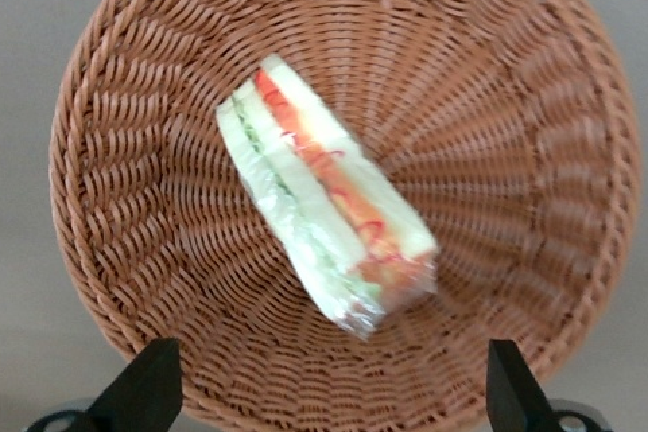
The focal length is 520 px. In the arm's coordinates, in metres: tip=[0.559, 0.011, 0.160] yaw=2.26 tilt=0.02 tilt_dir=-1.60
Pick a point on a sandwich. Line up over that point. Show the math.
Sandwich: pixel (326, 194)
Where the gripper would land: (343, 315)
Error right in the picture ≈ -0.008 m
Error up in the picture ≈ 0.039 m
Picture right, in the arm's axes = (cos(yaw), sin(yaw)) = (cos(2.26), sin(2.26)) = (-0.636, 0.772)
Picture up, in the arm's axes = (-sin(yaw), cos(yaw)) = (-0.772, -0.636)
Move = error right · picture right + error up · picture up = -0.008 · (-0.636, 0.772) + 0.039 · (-0.772, -0.636) = (-0.025, -0.031) m
Target = tip + move = (0.559, 0.011) + (-0.025, -0.031) = (0.534, -0.020) m
Length of the move = √((-0.025)² + (-0.031)²) = 0.040 m
Lined up before moving (within 0.02 m)? 0.040 ≥ 0.02, so no
